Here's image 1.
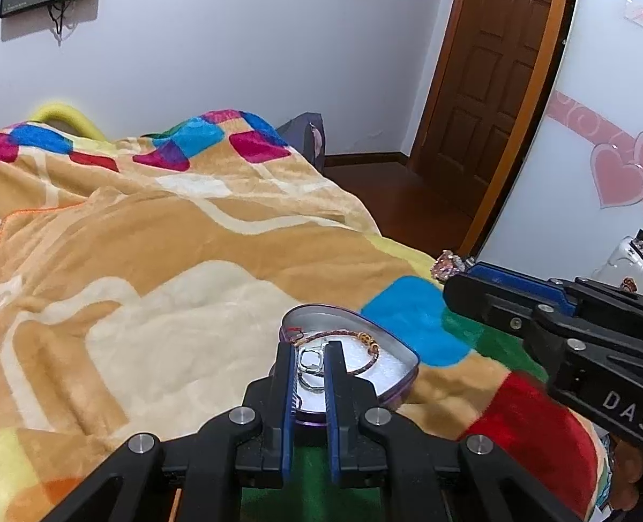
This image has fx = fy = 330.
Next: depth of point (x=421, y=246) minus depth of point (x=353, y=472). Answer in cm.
145.3
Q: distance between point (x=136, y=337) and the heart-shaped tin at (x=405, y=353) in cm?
20.3
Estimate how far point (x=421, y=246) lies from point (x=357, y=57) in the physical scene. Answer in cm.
108.0
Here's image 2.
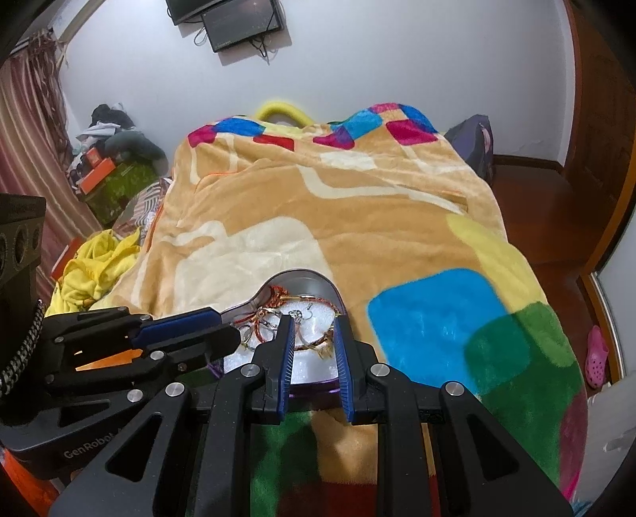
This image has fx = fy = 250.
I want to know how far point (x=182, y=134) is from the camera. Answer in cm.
134.5
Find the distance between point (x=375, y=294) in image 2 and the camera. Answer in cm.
18.6
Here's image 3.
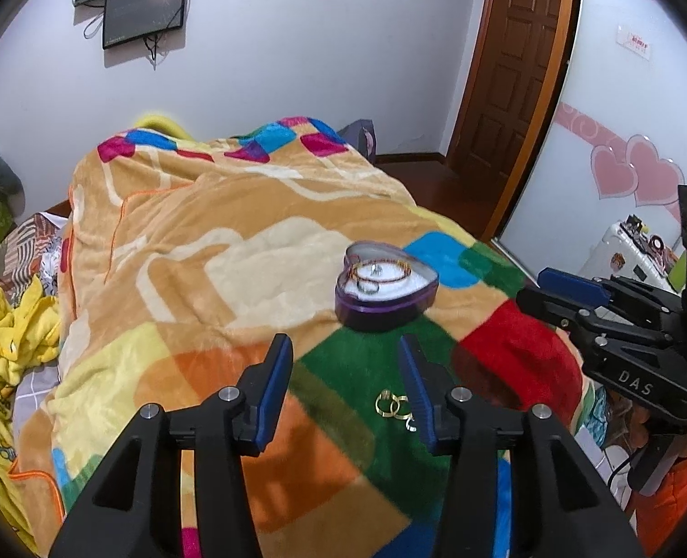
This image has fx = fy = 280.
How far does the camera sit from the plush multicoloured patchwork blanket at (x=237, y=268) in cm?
29.7
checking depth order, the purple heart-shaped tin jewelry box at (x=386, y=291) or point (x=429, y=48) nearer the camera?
purple heart-shaped tin jewelry box at (x=386, y=291)
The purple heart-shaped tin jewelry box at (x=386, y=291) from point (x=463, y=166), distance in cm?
215.0
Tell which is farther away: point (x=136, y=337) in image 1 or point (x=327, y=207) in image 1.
point (x=327, y=207) in image 1
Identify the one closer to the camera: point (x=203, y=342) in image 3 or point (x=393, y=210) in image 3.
point (x=203, y=342) in image 3
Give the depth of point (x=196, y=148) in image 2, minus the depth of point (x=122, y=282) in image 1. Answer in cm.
30.8
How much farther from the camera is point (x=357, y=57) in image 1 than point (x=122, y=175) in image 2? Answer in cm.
33.1
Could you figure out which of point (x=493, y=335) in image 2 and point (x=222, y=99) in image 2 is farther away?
point (x=222, y=99) in image 2
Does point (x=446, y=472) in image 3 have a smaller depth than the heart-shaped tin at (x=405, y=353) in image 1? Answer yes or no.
Yes.
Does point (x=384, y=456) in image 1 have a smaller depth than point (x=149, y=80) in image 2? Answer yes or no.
Yes.
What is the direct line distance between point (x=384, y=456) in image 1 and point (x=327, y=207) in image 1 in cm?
53.5
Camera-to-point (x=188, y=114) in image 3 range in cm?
106.3
